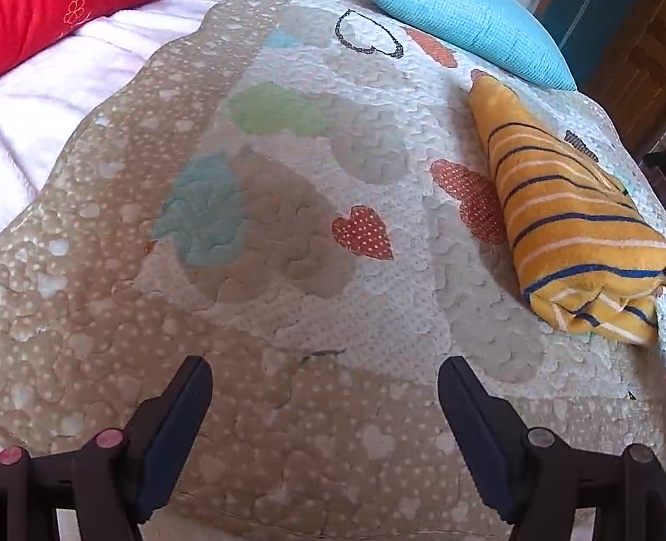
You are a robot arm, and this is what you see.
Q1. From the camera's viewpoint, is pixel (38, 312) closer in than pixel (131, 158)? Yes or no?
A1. yes

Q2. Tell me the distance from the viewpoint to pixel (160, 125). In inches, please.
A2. 9.8

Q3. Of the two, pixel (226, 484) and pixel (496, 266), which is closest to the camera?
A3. pixel (226, 484)

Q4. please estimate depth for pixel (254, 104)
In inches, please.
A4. 11.6

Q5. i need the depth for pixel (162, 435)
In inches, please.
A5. 2.9

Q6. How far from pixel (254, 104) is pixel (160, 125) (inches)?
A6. 3.4

